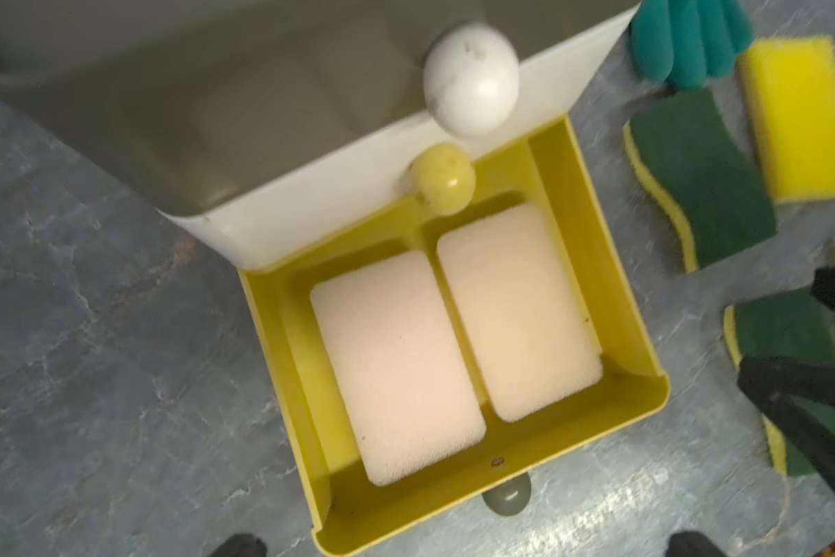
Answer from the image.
[request] The white sponge at (384,321): how wide? No need to be exact.
[reply] 71 mm.
[request] What's your best estimate of how long the white sponge at (384,321) is? No need to be exact.
[reply] 112 mm.
